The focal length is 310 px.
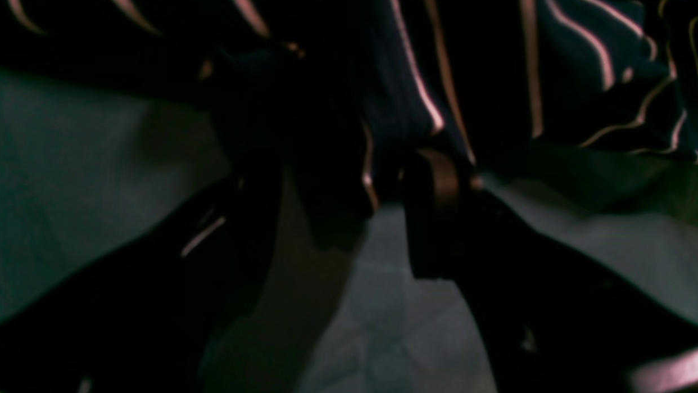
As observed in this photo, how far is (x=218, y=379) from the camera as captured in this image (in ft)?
0.346

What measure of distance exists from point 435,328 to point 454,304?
13 millimetres

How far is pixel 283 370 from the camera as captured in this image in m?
0.112

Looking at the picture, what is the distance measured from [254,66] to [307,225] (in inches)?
2.30

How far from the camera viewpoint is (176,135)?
103 millimetres

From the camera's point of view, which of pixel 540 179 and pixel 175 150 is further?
pixel 540 179

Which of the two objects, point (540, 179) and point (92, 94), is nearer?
point (92, 94)

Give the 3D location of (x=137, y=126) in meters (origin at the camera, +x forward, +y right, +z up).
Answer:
(0.100, -0.069, 0.023)

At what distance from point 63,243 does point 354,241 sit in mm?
94

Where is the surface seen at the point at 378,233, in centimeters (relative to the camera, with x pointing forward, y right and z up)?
(12.3, 1.2, -1.5)

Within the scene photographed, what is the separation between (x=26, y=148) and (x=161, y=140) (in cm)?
3.7

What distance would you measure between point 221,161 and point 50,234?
5.4 cm

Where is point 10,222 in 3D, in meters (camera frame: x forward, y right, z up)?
(0.090, -0.101, -0.008)

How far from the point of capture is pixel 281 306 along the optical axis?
113 mm

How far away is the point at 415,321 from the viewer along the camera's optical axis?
0.419 ft

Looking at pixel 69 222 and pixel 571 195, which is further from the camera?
pixel 571 195

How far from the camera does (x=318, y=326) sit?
11.6cm

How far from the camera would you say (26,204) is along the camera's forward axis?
0.091 m

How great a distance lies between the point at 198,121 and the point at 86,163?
0.117ft

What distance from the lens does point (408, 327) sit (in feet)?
0.416

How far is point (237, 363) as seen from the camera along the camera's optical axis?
10.8cm
